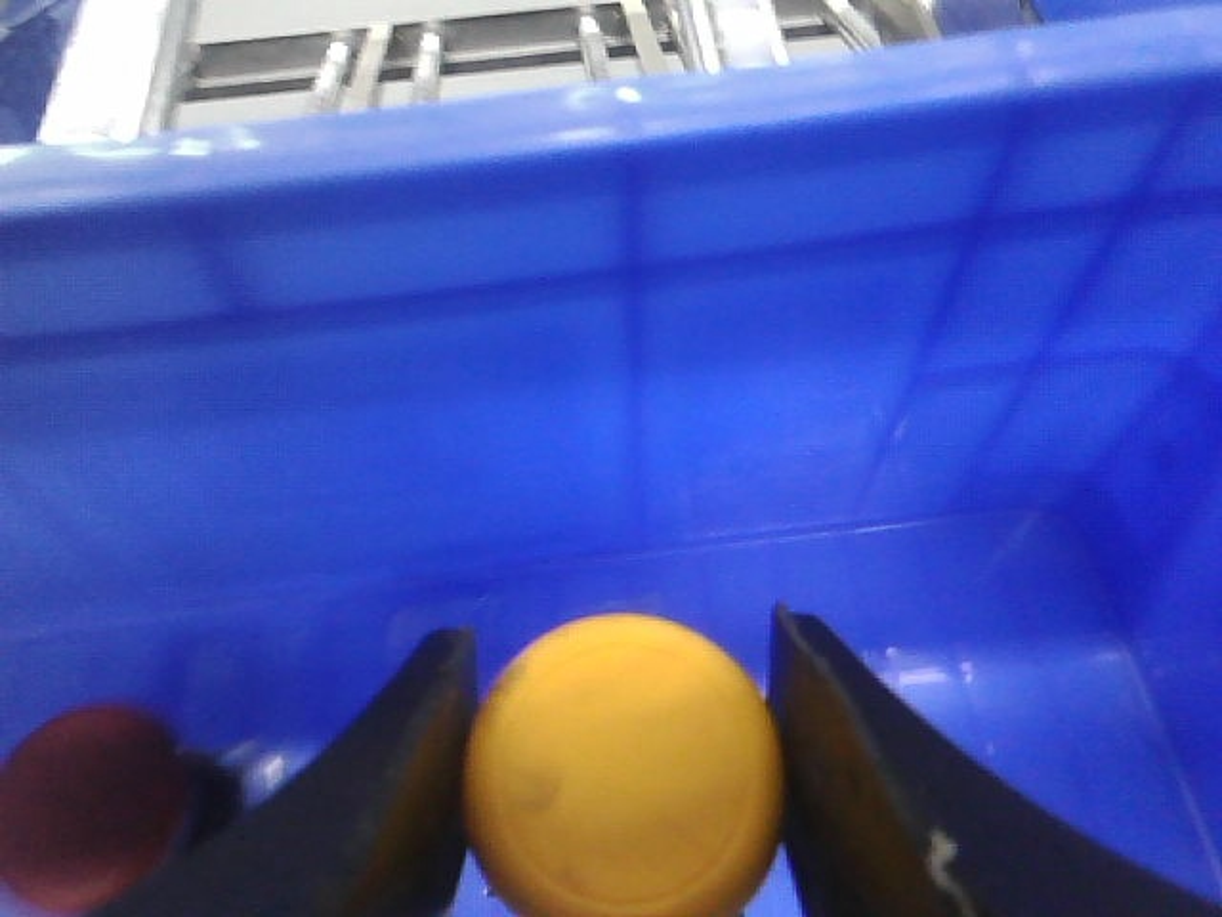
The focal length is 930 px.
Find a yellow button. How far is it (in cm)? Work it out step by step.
Location: (625, 788)
Endpoints: (466, 765), (781, 765)
Size in the image = 781 - 466 = 315 px
True size ≈ 3.4 cm
Depth = focal length × true size / size in the image = 930 × 3.4 / 315 = 10.0 cm
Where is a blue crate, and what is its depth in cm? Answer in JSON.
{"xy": [846, 339], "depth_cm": 19.3}
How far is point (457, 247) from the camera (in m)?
0.160
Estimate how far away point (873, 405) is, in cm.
21.5
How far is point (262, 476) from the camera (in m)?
0.212
